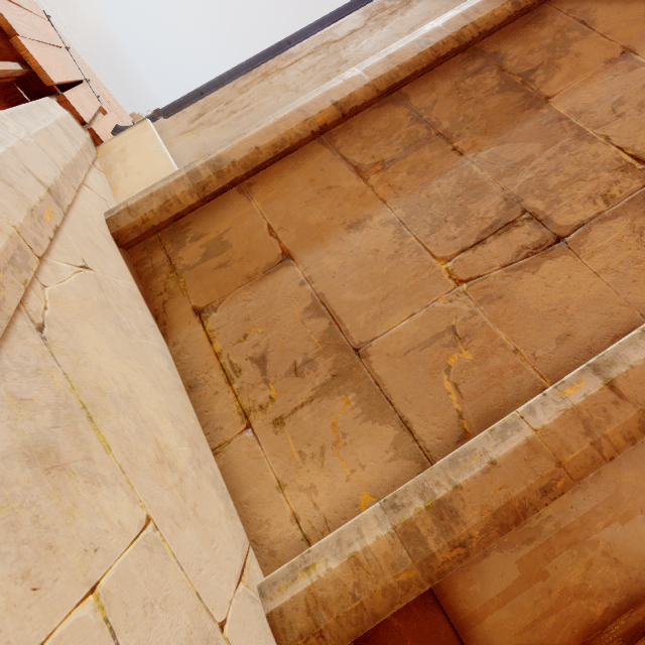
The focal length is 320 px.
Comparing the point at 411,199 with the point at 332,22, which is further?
the point at 332,22

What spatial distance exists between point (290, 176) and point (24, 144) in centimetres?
144

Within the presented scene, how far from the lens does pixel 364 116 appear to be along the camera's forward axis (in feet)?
7.70

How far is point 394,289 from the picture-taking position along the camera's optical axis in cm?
187

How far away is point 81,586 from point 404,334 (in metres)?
1.54

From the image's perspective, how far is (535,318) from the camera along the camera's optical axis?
5.55 ft

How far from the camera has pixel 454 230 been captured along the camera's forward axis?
6.34 feet

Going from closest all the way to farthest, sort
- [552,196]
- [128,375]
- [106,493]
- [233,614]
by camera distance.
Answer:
1. [106,493]
2. [233,614]
3. [128,375]
4. [552,196]

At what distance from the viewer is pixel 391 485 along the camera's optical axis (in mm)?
1537

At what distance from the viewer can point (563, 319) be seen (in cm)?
167

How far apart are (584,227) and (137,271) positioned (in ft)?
9.06

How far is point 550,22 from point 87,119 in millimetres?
3855

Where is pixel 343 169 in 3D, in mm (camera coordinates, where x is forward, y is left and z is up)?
(2213, -142, 1048)

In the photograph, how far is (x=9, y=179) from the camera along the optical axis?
1.35 m

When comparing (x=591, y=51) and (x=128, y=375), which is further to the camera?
(x=591, y=51)

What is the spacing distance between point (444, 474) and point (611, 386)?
2.72ft

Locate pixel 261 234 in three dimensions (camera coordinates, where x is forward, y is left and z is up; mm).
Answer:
(2137, 404, 584)

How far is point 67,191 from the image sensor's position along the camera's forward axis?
1.85 meters

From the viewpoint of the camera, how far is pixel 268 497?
160 centimetres

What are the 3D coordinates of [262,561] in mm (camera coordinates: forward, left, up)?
(1512, 281, -1122)

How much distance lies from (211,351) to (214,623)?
48.0 inches

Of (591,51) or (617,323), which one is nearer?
(617,323)

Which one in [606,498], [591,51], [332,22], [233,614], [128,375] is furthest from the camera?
[332,22]
